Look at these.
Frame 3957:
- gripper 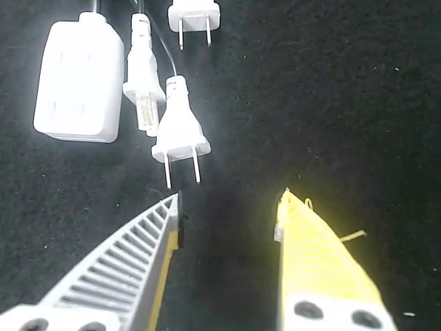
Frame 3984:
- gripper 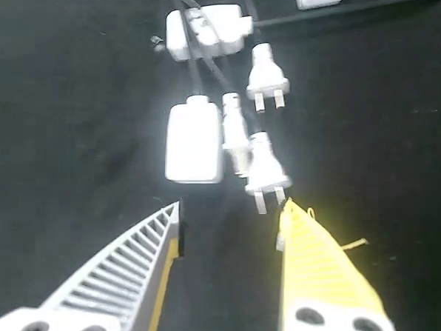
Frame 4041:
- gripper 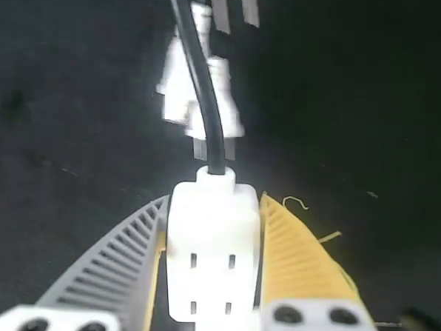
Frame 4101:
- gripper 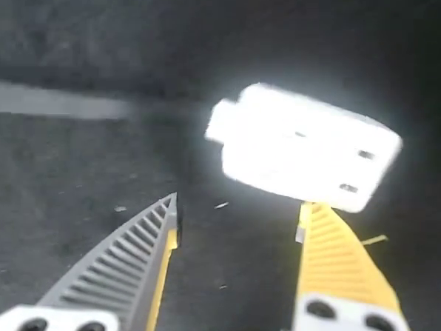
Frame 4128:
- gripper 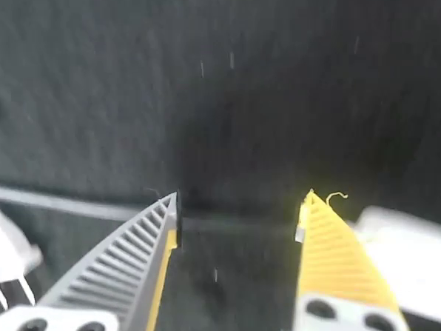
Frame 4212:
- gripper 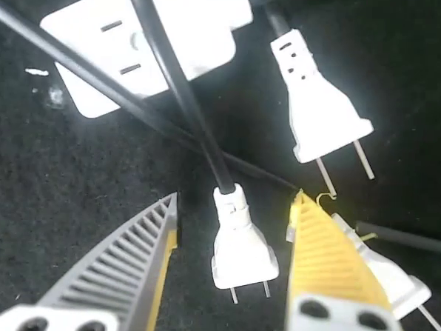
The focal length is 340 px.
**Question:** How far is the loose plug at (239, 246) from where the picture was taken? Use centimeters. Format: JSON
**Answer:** {"estimate_cm": 11.5}

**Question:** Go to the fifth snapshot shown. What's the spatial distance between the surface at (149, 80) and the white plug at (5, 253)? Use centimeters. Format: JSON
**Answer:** {"estimate_cm": 8.2}

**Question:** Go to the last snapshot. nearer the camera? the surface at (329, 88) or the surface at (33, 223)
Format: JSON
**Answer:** {"estimate": "surface at (329, 88)"}

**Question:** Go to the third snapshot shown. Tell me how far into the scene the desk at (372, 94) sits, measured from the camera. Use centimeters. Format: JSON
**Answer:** {"estimate_cm": 17.3}

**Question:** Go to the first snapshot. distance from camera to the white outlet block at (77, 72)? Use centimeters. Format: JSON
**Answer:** {"estimate_cm": 13.8}

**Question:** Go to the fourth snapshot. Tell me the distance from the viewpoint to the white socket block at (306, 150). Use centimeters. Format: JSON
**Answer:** {"estimate_cm": 11.8}

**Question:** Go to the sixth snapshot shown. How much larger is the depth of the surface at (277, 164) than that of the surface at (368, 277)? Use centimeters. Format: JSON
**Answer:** {"estimate_cm": 3.0}

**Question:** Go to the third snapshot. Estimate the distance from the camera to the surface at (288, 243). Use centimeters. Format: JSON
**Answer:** {"estimate_cm": 10.5}

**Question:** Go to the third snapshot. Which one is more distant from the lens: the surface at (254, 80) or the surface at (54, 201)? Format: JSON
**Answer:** {"estimate": "surface at (54, 201)"}

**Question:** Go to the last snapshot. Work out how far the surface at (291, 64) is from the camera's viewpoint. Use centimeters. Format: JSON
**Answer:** {"estimate_cm": 8.9}

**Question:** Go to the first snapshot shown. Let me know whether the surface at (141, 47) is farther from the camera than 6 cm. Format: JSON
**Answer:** {"estimate": true}

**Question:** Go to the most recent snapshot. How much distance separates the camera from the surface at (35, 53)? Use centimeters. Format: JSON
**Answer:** {"estimate_cm": 11.3}

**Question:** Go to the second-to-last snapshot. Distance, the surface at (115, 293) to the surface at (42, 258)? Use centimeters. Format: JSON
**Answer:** {"estimate_cm": 7.4}

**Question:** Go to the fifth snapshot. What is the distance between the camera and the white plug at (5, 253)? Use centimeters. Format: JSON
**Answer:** {"estimate_cm": 12.3}

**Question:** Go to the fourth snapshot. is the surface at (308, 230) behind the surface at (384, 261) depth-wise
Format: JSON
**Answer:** {"estimate": false}

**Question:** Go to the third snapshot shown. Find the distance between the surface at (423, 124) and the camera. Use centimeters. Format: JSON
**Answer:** {"estimate_cm": 18.6}

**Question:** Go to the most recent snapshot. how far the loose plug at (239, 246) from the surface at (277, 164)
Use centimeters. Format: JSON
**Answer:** {"estimate_cm": 3.1}

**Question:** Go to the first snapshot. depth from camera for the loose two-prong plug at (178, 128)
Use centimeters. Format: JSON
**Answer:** {"estimate_cm": 14.1}

